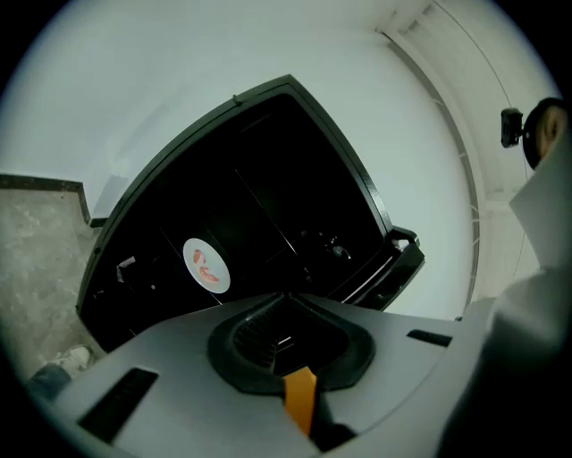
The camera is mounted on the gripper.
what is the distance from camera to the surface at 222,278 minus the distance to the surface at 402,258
~5.9 inches.

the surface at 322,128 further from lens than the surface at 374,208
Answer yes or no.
No.

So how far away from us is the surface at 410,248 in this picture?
~7.2 inches.

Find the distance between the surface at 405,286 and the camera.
~6.6 inches.

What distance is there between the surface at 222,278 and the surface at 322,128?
~15.7 inches.

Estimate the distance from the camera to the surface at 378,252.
~8.5 inches.

